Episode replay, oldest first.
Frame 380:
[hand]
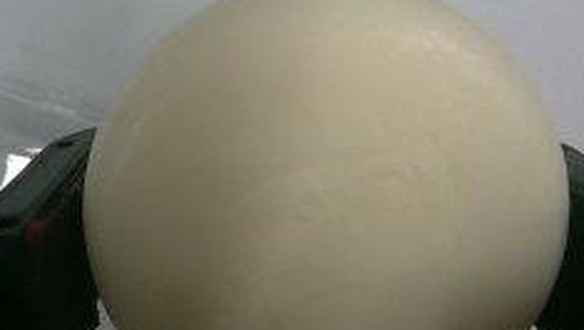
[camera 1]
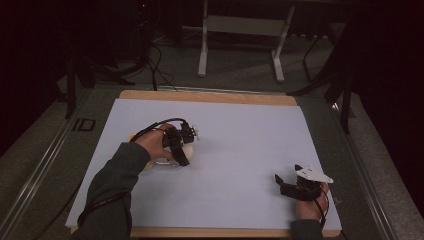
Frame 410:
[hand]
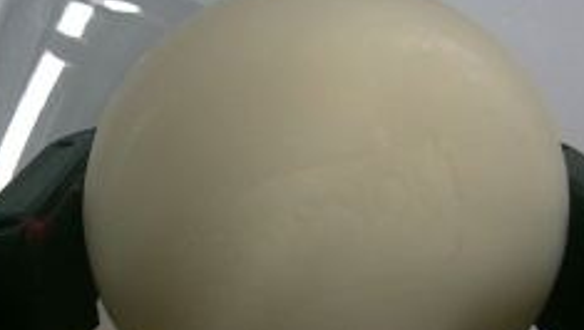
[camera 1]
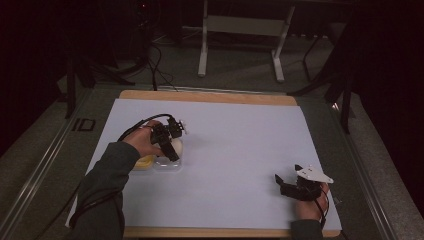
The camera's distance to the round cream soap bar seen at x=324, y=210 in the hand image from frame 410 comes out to 2.7in.
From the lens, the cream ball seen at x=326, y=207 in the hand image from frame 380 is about 2.7in away.
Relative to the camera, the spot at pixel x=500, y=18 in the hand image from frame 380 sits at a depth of 6.4in.
